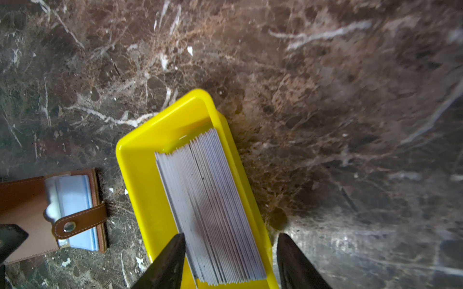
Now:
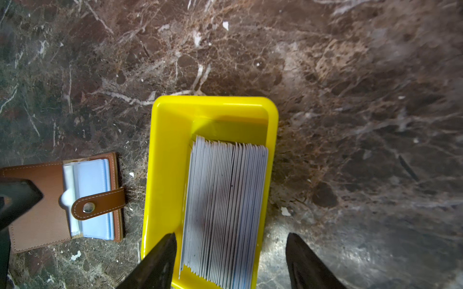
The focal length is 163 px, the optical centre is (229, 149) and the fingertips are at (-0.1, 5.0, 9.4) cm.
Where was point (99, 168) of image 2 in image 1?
[80, 184]
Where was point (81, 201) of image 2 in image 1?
[61, 221]
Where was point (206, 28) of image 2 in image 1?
[172, 51]
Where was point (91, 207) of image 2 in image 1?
[71, 225]
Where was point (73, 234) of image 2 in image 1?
[61, 244]
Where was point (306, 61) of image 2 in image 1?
[263, 93]
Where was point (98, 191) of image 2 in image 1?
[80, 207]
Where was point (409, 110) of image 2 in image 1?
[351, 147]
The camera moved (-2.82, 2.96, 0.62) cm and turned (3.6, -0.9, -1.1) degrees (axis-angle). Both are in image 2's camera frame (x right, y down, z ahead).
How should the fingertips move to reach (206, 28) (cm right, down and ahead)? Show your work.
Same point in image 1: (172, 51)
Lens distortion: small
Without the rotation = (172, 51) rotated by (-3.6, 0.9, 1.1) degrees = (178, 64)
Shift in y = 64 - 28 = 36 px
Pixels from centre = 64 - 149 = -85 px
Depth = (focal length * move down - pixels from centre * move ahead) / shift = (163 * 2.96 - (-85) * 0.62) / 36 = (482.48 - (-52.7)) / 36 = 535.18 / 36 = 14.9 cm
Right of the camera ≈ -2.2 cm
Down from the camera ≈ -10.5 cm
From the fingertips = (right, down, depth) - fingertips = (-2.2, -10.5, 14.9) - (-0.1, 5.0, 9.4) = (-2.1, -15.5, 5.5) cm
Would closing now pinch that exact spot? no
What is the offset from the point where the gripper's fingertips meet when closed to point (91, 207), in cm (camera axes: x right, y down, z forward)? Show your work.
Same point in image 1: (71, 225)
Lens distortion: small
Without the rotation = (71, 225) rotated by (-3.6, 0.9, 1.1) degrees = (70, 233)
Shift in y = 233 - 207 = 26 px
Pixels from centre = 233 - 149 = 84 px
Depth = (focal length * move down - pixels from centre * move ahead) / shift = (163 * 2.96 - 84 * 0.62) / 26 = (482.48 - 52.08) / 26 = 430.4 / 26 = 16.6 cm
Right of the camera ≈ -14.2 cm
Down from the camera ≈ 5.5 cm
From the fingertips = (right, down, depth) - fingertips = (-14.2, 5.5, 16.6) - (-0.1, 5.0, 9.4) = (-14.1, 0.5, 7.2) cm
Would closing now pinch that exact spot? no
